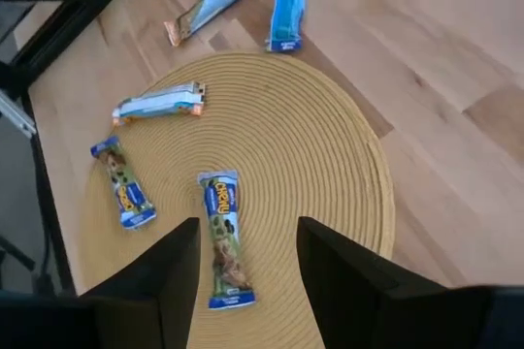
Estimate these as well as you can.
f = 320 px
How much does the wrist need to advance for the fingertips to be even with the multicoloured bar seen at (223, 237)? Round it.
16 cm
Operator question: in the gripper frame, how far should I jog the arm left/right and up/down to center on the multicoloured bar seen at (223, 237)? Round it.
left by 1 cm, then down by 11 cm
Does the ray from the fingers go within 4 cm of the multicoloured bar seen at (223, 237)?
no
